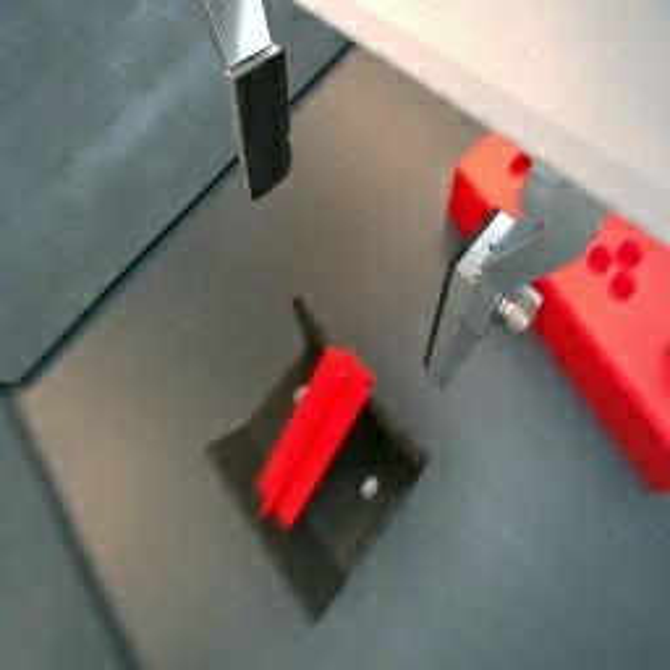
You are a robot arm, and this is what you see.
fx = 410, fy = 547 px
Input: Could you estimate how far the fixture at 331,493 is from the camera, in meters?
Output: 0.310
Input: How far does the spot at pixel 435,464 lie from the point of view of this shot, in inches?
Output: 12.4
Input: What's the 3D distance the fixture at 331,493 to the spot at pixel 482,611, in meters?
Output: 0.122
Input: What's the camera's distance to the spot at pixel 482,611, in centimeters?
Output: 28.4
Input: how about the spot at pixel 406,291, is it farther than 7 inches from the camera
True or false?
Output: True
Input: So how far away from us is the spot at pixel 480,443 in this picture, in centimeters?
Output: 31.5
